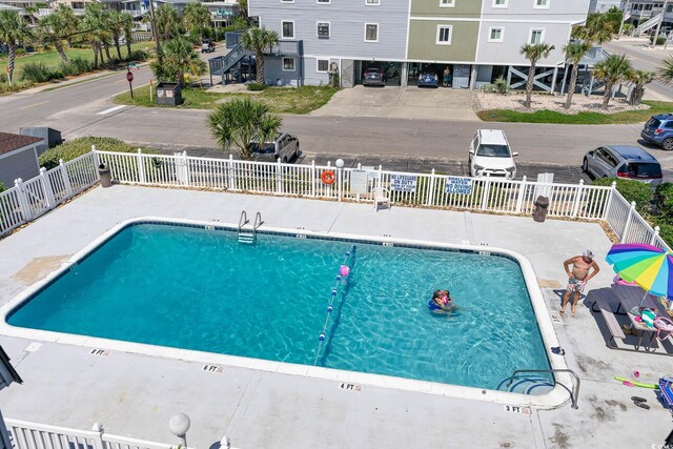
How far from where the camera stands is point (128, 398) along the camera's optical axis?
31.1 feet

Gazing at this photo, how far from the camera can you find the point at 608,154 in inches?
827

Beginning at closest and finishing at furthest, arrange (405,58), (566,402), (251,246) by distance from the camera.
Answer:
1. (566,402)
2. (251,246)
3. (405,58)

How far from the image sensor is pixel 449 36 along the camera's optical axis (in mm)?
39750

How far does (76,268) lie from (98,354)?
14.6ft

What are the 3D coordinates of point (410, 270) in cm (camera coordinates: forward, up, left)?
(1457, -133, -213)

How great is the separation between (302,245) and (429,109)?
22.8 m

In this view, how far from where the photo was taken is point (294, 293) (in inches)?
539

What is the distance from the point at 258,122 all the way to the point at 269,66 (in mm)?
23994

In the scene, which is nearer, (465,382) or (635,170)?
(465,382)

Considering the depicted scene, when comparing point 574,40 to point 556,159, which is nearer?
point 556,159

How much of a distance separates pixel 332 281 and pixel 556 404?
652cm

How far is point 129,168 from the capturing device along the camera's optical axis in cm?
1977

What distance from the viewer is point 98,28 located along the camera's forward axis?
4784 cm

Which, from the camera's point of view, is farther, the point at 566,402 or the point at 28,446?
the point at 566,402

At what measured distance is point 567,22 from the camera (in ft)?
122

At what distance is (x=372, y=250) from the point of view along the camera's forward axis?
1553 centimetres

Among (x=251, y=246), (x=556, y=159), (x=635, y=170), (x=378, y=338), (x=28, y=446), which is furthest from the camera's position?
(x=556, y=159)

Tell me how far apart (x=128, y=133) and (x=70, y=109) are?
8.72m

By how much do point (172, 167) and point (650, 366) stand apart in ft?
55.2

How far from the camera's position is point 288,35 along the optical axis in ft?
135

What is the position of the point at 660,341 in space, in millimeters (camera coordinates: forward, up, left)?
(11125, -2561, -7118)

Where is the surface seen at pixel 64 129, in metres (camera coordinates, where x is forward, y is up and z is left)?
(30.06, 5.61, 16.12)
